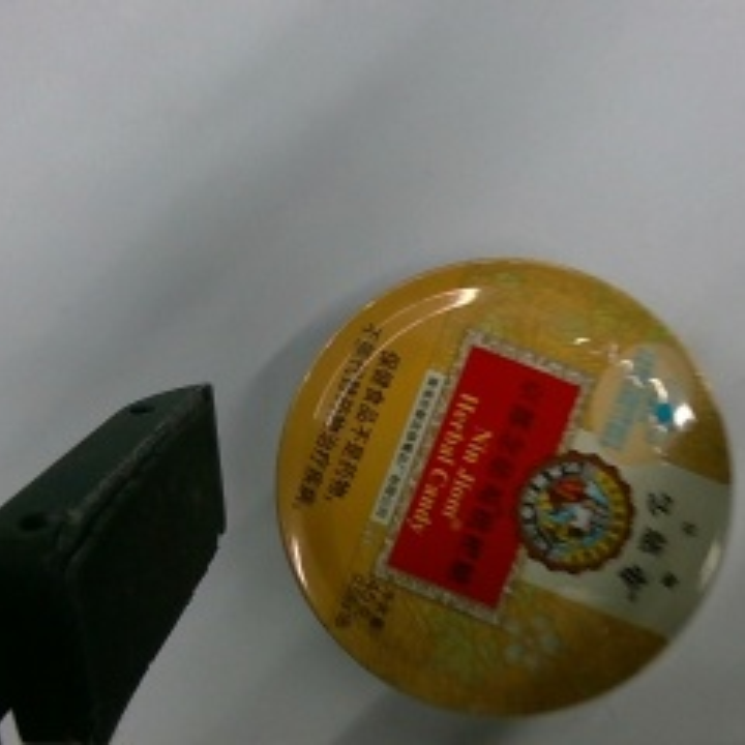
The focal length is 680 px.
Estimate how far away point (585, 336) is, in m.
0.101
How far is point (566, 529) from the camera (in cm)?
10.0
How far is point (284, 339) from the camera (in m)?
0.128
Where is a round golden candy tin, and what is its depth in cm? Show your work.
Location: (504, 457)
Opposite edges: (280, 487), (727, 487)
Apparent span = 727 - 280 = 447 px
Real span ≈ 6.7 cm
Distance from the camera = focal length × real span / apparent span = 680 × 6.7 / 447 = 10.2 cm
